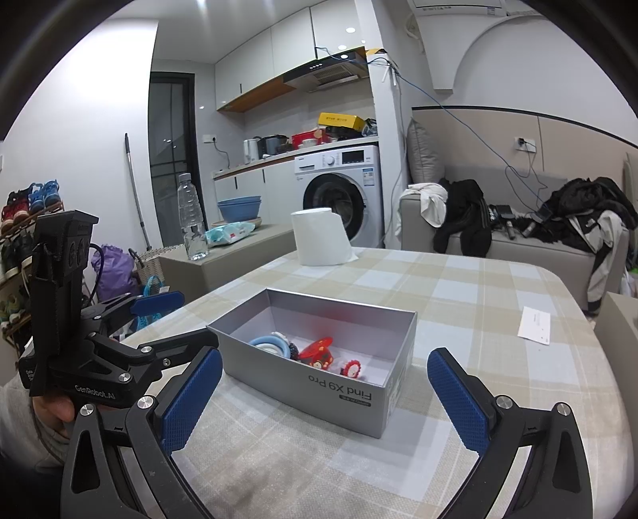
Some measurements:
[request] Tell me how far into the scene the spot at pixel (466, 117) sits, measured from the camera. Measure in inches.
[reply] 50.4 in
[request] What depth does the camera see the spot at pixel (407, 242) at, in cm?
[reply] 119.7 cm
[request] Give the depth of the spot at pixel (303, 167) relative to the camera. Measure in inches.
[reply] 61.3 in
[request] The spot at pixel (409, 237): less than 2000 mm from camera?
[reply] yes
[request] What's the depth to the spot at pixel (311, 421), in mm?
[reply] 184 mm
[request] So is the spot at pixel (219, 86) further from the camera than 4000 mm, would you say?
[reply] no
